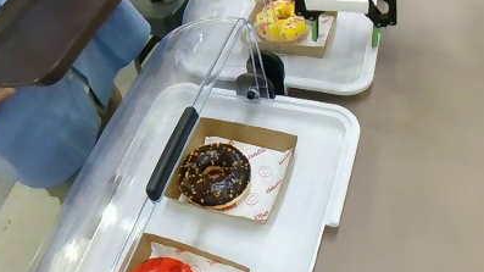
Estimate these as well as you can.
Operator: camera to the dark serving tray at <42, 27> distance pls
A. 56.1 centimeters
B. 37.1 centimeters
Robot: A
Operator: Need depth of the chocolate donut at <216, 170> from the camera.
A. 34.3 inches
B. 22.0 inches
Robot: B
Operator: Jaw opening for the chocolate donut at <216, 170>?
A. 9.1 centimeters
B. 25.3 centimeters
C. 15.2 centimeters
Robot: A
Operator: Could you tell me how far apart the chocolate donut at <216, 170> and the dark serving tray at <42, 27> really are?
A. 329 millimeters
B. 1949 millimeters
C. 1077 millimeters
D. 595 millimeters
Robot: A
